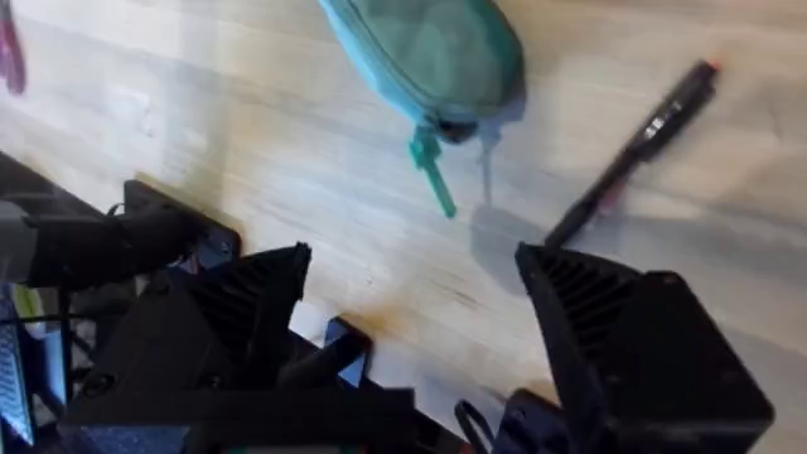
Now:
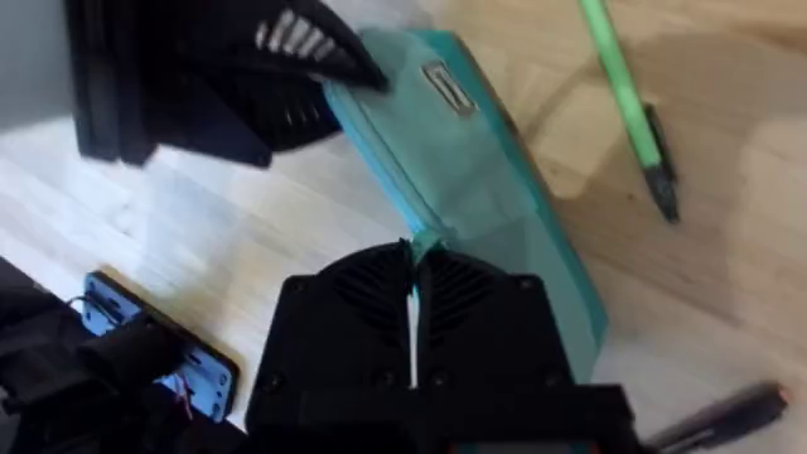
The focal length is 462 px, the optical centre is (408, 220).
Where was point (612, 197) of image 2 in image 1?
out of view
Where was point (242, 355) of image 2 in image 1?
[242, 222]
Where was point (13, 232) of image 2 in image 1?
[76, 167]
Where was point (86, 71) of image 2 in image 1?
out of view
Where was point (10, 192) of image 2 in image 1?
[72, 130]
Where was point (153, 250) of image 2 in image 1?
[168, 143]
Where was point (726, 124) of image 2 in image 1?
out of view
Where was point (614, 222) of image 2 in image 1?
out of view
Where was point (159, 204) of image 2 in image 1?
[169, 97]
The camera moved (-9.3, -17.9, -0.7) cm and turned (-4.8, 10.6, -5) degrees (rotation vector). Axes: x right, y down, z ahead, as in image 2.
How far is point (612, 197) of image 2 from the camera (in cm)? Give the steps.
Same point in image 1: out of view, so can't triangulate
Depth ≈ 27.2 cm
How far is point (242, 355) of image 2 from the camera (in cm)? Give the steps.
Same point in image 1: (242, 222)
Lens distortion: small
With the camera's turn undone = (242, 222) rotated by (4.8, -10.6, 5) degrees = (139, 162)
Parallax in y = 162 - 355 = -193 px
Pixels from centre = 162 - 220 = -58 px
Depth = (focal length * move down - pixels from centre * move ahead) / parallax = (462 * (-17.9) - (-58) * (-0.7)) / (-193) = (-8269.8 - 40.6) / (-193) = -8310.4 / (-193) = 43.1 cm
